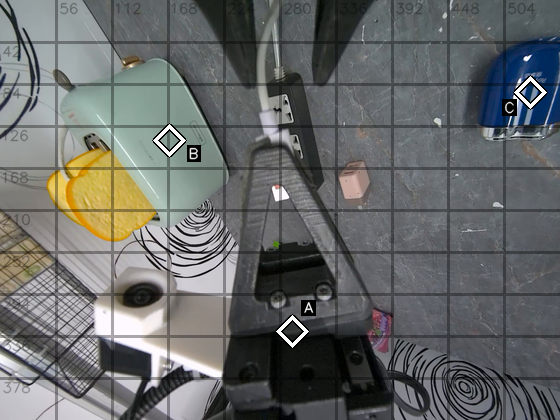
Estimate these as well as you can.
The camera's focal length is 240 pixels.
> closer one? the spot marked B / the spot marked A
spot marked A
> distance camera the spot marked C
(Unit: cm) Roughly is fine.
18
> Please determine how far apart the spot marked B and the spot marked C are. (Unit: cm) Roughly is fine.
42
